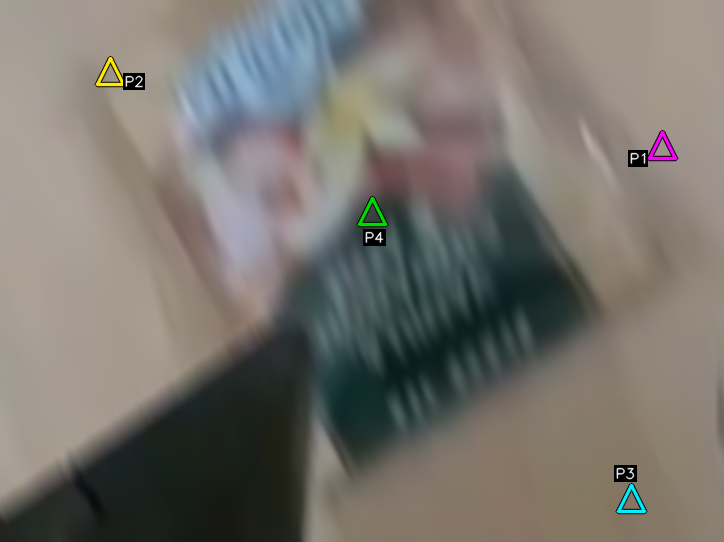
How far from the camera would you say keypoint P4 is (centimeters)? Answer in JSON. {"result_cm": 16.9}
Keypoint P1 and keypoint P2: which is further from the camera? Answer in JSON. {"result": "keypoint P2"}
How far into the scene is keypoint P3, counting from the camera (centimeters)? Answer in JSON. {"result_cm": 15.5}
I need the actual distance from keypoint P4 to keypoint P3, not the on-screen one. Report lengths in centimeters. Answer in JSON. {"result_cm": 5.5}
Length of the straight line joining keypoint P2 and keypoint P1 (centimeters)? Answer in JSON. {"result_cm": 9.0}
